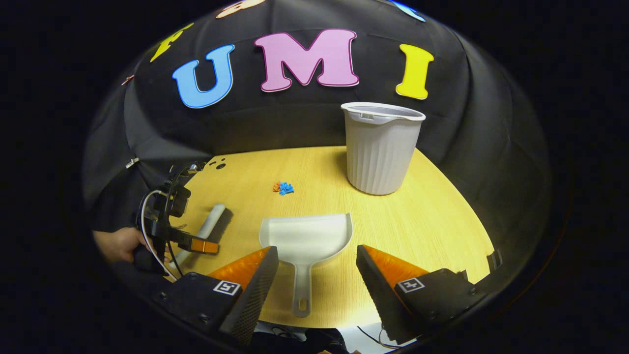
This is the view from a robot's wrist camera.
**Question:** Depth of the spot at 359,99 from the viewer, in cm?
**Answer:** 50.9 centimeters

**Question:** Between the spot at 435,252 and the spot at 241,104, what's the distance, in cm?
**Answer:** 82.1 centimeters

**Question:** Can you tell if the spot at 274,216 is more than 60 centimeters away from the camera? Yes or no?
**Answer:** No

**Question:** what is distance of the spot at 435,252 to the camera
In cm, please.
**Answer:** 23.3 centimeters

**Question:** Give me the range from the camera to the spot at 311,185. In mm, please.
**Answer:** 472 millimeters

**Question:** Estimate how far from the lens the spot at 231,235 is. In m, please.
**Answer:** 0.327 meters

